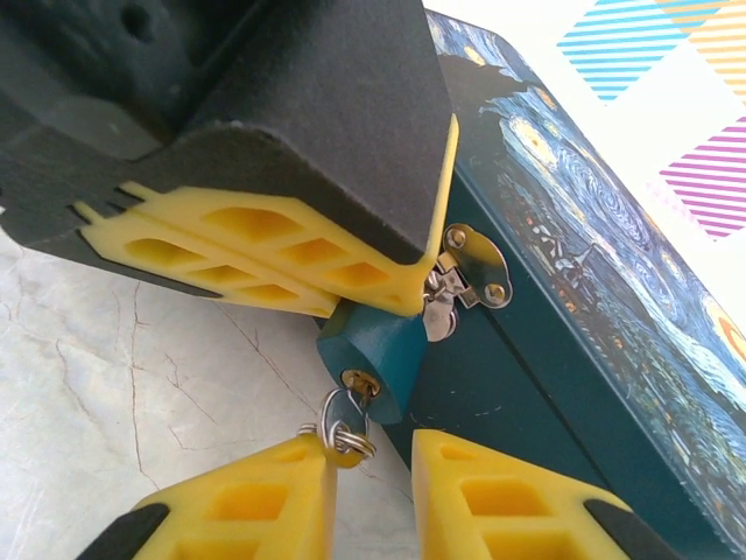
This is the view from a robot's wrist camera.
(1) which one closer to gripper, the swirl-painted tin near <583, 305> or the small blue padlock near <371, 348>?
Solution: the small blue padlock
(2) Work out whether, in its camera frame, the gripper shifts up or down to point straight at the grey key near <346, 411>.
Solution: up
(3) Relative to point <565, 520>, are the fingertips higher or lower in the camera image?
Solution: higher
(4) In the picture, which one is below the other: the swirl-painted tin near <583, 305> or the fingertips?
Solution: the fingertips
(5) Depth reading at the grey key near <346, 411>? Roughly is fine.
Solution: 9 cm
